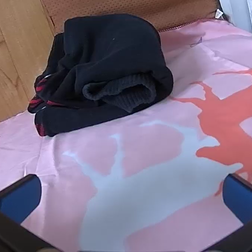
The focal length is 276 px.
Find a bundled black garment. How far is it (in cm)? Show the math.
Location: (103, 72)
Edge pixels: (34, 86), (161, 48)
Span in pixels = √((161 − 34)² + (86 − 48)²) = 133 px
Actual span ≈ 15.9 cm
Distance = focal length × actual span ÷ span in pixels = 276 × 15.9 ÷ 133 = 33.0 cm
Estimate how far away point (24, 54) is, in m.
0.455
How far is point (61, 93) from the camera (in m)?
0.319
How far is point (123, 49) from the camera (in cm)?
31.4
